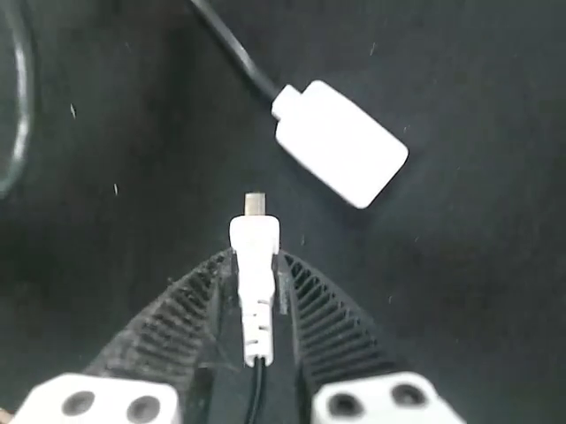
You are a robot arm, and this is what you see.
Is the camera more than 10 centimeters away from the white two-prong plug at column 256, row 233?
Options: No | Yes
Yes
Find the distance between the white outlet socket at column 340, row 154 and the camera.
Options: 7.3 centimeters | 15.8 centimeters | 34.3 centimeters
15.8 centimeters
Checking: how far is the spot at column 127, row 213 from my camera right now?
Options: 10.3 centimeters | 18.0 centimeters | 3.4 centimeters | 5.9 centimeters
18.0 centimeters
